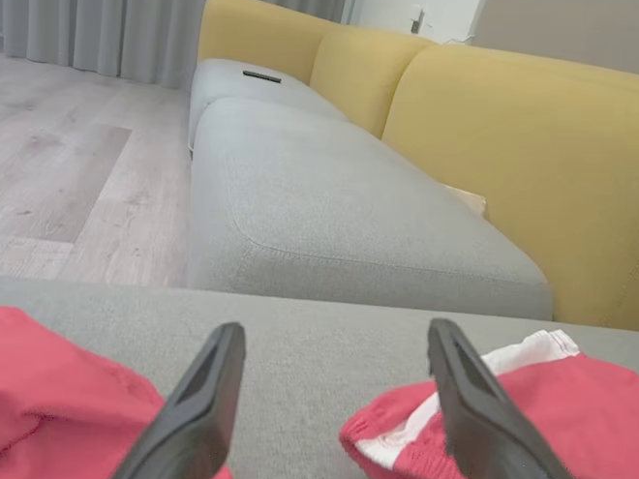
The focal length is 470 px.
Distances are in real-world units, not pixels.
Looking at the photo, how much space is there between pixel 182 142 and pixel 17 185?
3.155 feet

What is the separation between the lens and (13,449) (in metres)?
0.159

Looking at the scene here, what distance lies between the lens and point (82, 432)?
6.65 inches

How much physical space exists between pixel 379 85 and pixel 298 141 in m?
0.827

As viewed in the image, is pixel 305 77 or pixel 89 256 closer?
pixel 89 256

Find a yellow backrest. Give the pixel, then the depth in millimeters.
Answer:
(584, 168), 823 millimeters

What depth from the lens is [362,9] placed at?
10.358ft

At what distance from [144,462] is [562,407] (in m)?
0.315

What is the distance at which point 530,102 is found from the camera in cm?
100.2

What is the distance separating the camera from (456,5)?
77.98 inches

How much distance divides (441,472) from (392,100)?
1.645 metres

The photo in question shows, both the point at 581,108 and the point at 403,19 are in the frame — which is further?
the point at 403,19

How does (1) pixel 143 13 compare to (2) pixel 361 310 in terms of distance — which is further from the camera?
(1) pixel 143 13

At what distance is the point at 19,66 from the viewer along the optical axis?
9.709 feet

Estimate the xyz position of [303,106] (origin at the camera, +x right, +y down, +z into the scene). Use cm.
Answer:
(-5.2, -44.1, 165.6)

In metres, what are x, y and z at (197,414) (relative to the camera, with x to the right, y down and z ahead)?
(-0.020, 0.029, 0.076)

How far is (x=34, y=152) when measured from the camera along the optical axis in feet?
5.560

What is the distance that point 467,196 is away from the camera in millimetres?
1118
